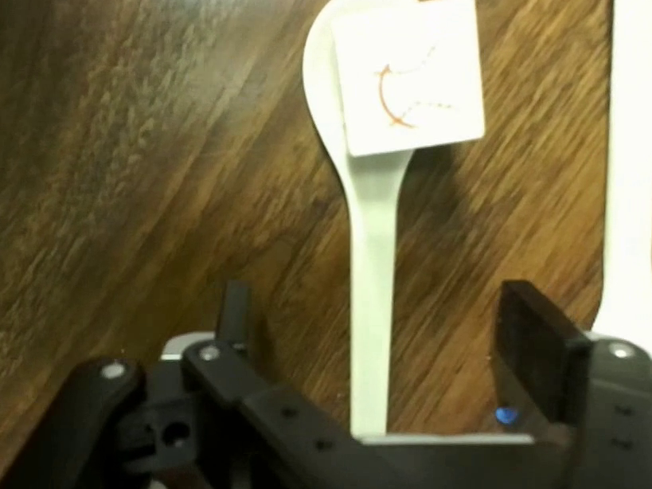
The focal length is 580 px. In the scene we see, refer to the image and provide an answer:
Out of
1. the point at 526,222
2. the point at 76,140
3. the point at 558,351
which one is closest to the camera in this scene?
the point at 558,351

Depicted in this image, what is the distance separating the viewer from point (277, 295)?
0.174m

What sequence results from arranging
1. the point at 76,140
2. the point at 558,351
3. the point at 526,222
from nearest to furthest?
the point at 558,351, the point at 76,140, the point at 526,222

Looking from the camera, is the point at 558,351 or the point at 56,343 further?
the point at 56,343

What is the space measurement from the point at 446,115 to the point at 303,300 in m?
0.066

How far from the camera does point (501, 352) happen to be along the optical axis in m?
0.168

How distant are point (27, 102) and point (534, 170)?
5.76 inches

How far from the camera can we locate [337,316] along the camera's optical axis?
17.8 cm

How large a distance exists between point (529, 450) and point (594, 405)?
13 mm

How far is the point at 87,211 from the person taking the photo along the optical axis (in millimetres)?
163

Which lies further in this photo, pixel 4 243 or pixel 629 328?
pixel 629 328

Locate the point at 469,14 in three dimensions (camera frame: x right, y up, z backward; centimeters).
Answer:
(3.6, 5.8, -14.9)

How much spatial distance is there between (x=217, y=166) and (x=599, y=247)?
0.381 feet

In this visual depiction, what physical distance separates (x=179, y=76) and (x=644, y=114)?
0.432ft

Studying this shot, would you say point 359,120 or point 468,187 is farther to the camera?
point 468,187

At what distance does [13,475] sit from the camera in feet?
0.273

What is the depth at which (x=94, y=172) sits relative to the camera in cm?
16.1

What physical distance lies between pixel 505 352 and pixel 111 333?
113 mm

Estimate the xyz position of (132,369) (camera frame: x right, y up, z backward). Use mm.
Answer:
(-38, -24, -111)

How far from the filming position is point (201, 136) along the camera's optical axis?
0.535ft

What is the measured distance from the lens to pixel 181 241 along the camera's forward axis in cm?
16.8

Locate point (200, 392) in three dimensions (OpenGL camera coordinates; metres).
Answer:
(-0.024, -0.029, -0.112)

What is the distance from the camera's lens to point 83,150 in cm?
15.9
